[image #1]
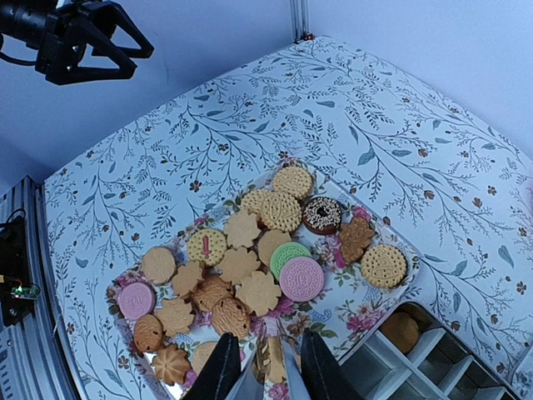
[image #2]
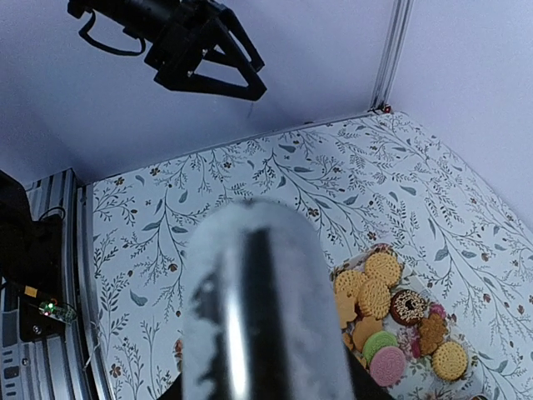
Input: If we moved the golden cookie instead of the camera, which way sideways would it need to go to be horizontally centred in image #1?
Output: right
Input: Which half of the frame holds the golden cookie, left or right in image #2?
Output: right
